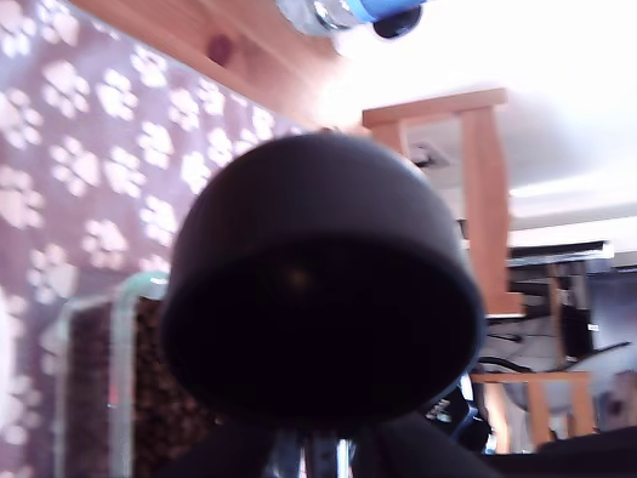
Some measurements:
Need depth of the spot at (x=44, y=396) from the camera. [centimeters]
28.8

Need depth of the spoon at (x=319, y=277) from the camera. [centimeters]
10.1

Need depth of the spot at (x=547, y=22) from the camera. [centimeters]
92.1

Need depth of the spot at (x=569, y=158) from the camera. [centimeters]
165.5

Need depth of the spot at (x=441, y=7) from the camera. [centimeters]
82.6

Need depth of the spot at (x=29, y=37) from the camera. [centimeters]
30.7

